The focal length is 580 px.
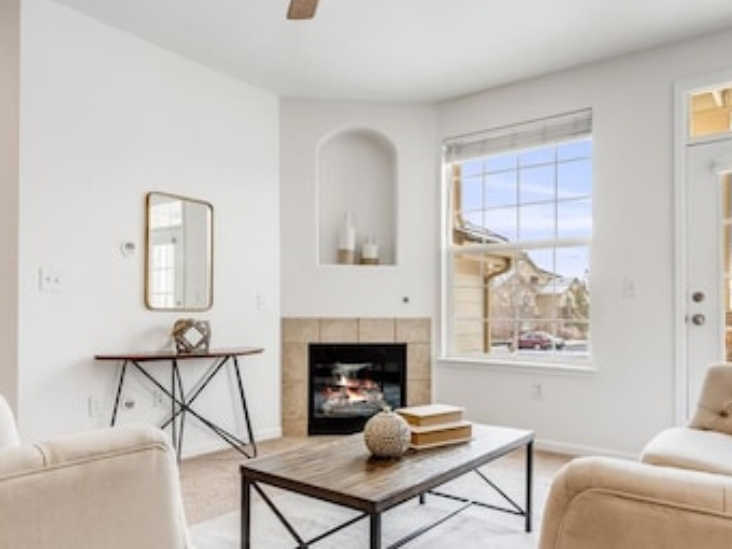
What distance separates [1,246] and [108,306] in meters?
0.64

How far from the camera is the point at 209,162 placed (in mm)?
3922

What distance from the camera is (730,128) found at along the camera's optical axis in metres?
3.44

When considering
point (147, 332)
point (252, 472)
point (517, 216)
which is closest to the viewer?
point (252, 472)

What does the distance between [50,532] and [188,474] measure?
255cm

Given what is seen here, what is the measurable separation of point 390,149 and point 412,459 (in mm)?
3113

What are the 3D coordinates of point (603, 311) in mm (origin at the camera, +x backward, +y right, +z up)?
(-3772, 1522, -245)

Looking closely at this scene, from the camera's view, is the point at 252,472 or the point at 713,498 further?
the point at 252,472

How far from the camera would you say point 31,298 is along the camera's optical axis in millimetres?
2951

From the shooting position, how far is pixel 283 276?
4.37 m

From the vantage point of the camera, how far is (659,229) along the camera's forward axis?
358 centimetres

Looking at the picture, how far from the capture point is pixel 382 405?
176 inches

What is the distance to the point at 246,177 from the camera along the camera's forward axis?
13.7 feet

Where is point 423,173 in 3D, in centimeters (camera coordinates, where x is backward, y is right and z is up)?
(-457, 43, 77)

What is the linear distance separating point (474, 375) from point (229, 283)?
190cm

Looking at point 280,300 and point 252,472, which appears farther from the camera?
point 280,300

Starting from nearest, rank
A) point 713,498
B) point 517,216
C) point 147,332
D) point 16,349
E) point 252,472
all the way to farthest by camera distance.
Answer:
point 713,498 < point 252,472 < point 16,349 < point 147,332 < point 517,216

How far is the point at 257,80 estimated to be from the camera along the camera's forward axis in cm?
416

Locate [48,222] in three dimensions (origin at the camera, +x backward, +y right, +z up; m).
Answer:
(-3.06, -1.69, 0.27)

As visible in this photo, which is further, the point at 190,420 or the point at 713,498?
the point at 190,420

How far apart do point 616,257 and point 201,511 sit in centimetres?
287

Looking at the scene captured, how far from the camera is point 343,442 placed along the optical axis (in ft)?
7.41

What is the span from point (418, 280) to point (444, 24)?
1850 mm
